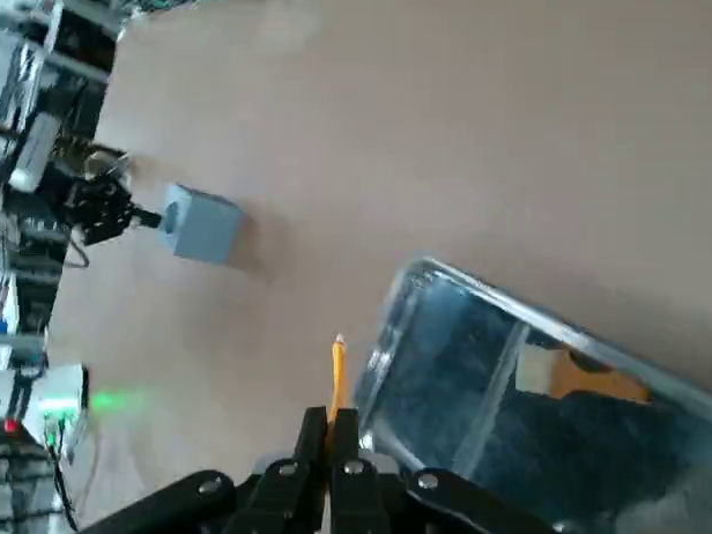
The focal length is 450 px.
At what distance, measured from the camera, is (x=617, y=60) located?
0.30m

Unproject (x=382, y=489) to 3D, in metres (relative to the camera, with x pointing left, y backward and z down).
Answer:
(-0.006, -0.101, 0.051)

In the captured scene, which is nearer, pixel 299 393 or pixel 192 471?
pixel 299 393

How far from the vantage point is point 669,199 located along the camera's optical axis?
26.4cm

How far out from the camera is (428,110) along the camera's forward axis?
1.381 feet

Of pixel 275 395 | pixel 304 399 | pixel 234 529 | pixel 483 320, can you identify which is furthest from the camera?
pixel 275 395

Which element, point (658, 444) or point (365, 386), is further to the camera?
point (365, 386)

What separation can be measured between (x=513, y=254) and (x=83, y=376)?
3.860 feet

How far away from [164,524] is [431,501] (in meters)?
0.06

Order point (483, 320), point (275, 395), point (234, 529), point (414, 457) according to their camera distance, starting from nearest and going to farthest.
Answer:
point (234, 529), point (483, 320), point (414, 457), point (275, 395)

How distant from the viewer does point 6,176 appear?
51.2 cm

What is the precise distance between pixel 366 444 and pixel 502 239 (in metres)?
0.22

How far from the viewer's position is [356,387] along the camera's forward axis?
0.42m

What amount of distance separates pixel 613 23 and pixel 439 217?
18.4 centimetres

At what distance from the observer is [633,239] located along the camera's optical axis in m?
0.28

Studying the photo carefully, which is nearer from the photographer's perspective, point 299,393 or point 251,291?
point 299,393

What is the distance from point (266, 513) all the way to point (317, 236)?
441 millimetres

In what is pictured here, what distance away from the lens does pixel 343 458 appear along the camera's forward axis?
115 mm

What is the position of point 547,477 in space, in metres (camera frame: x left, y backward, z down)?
(-0.125, -0.288, 0.138)

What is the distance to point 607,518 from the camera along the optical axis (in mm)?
259

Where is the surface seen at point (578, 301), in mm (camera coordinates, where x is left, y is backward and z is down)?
(-147, -294, 23)

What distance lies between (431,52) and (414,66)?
0.02 metres

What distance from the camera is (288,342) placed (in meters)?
0.53
